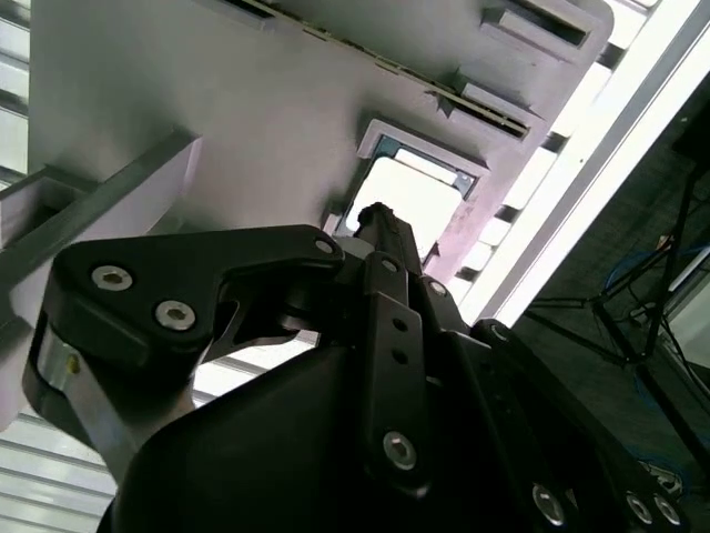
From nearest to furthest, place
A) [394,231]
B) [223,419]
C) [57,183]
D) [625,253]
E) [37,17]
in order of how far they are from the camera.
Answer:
[223,419] → [394,231] → [37,17] → [57,183] → [625,253]

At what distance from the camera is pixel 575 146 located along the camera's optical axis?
0.663ft

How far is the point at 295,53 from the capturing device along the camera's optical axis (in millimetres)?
181

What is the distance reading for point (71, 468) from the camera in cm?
35.1

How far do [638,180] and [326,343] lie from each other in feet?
3.960

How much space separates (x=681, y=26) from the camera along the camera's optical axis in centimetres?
17.6

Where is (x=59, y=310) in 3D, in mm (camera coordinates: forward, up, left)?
(72, -8, 48)

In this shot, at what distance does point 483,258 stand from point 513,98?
0.084 metres

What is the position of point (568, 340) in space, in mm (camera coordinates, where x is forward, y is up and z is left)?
(1331, -235, -655)

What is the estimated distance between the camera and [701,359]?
3.896 ft

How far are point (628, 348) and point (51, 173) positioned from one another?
1068mm

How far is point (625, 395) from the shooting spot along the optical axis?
1.459m

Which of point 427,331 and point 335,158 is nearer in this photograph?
point 427,331

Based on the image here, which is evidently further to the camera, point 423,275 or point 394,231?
point 394,231

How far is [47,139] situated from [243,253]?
0.169 metres

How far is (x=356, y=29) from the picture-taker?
0.175m

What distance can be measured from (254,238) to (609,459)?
91 mm

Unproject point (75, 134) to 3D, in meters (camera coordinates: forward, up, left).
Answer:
(0.203, 0.060, 0.130)

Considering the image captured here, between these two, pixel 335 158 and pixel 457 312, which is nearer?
pixel 457 312

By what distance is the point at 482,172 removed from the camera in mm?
191

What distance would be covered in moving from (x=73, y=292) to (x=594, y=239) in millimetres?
1285

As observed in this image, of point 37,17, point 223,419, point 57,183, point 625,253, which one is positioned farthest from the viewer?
point 625,253

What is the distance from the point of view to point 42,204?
207 millimetres
